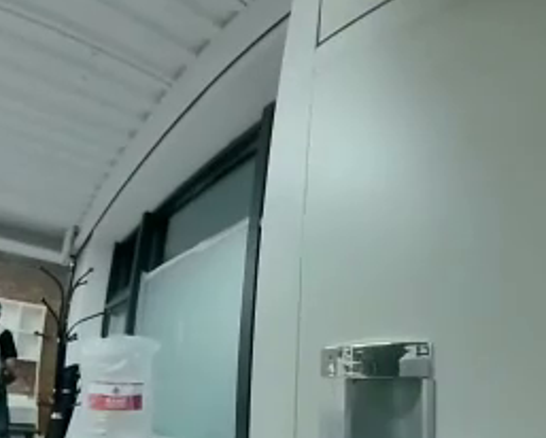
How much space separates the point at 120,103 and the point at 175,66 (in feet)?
1.69

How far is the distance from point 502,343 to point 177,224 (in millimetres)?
2709

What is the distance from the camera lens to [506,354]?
6.2 cm

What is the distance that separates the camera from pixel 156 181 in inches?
100.67

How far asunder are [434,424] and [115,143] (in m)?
2.88

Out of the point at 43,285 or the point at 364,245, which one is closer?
the point at 364,245

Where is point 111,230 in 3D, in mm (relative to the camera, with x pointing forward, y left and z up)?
(3306, 1664, -58)

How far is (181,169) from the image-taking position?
2.38 m

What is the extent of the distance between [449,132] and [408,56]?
5.1cm

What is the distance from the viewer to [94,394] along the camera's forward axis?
38.81 inches

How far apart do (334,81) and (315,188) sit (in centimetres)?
6.2

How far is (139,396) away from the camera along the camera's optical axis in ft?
3.42

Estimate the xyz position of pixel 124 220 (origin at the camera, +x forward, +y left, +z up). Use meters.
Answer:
(3.093, 1.416, 0.037)

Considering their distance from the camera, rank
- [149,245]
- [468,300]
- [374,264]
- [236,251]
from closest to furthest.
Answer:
[468,300] < [374,264] < [236,251] < [149,245]

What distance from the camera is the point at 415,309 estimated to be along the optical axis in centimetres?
8.7

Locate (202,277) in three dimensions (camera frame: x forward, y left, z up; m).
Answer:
(1.858, 0.410, -0.323)

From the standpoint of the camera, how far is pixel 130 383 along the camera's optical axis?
41.06 inches

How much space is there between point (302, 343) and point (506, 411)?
76mm

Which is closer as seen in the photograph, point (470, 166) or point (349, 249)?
point (470, 166)

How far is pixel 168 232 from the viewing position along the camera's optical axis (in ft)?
9.05

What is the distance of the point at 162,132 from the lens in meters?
2.11

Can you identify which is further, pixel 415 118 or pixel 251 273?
pixel 251 273

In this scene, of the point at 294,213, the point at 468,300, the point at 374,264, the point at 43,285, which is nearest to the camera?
the point at 468,300
